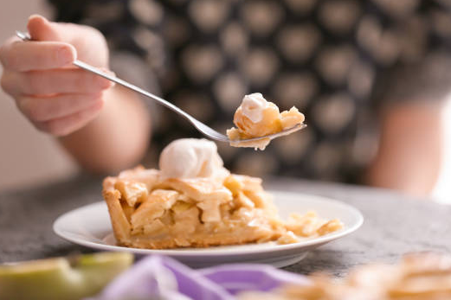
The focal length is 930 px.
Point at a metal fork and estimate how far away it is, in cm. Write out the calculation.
Pixel: (169, 105)
Opposite edges: (16, 33), (293, 131)
Span in the image = √((293 - 16)² + (131 - 33)²) = 294 px
True span ≈ 18.4 cm
Depth = focal length × true span / span in the image = 930 × 18.4 / 294 = 58.2 cm
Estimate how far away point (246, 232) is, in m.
0.563
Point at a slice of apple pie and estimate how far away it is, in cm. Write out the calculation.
Pixel: (198, 204)
Opposite edges: (103, 192), (340, 223)
Span in the image = √((340 - 103)² + (223 - 192)²) = 239 px
True span ≈ 14.5 cm
Depth = focal length × true span / span in the image = 930 × 14.5 / 239 = 56.4 cm
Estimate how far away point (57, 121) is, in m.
0.638
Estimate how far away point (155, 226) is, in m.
0.556
